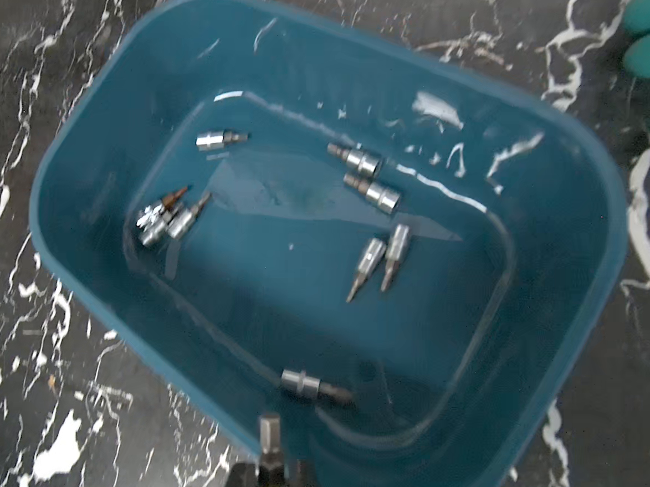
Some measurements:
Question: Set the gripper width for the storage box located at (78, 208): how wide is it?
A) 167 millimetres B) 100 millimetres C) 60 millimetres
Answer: A) 167 millimetres

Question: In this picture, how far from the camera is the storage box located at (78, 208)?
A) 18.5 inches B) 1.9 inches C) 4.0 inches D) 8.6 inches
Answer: D) 8.6 inches

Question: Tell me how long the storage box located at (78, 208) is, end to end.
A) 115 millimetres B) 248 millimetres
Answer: B) 248 millimetres

